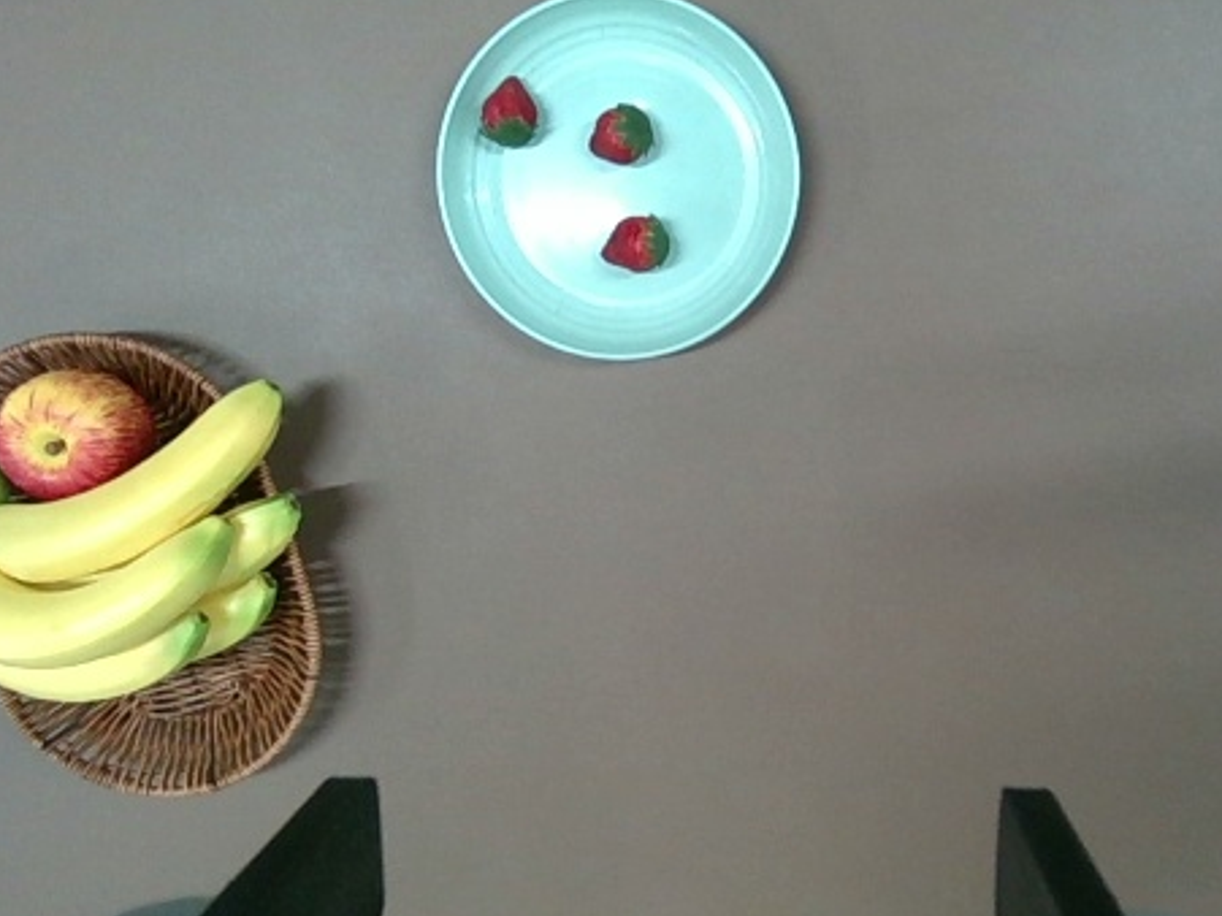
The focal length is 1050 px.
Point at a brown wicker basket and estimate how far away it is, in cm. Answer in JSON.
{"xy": [180, 735], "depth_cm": 63.9}
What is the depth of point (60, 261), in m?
0.61
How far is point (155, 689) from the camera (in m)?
0.64
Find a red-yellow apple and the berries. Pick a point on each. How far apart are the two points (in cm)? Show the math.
Red-yellow apple: pixel (63, 429), depth ≈ 55.2 cm
Berries: pixel (508, 112), depth ≈ 56.4 cm
Gap across the image ≈ 28.9 cm
Depth gap = 56.4 - 55.2 = 1.2 cm
Straight-line distance = sqrt(gap across the image^2 + depth gap^2) = sqrt(28.9^2 + 1.2^2) = 28.9 cm
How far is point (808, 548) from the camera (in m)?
0.63
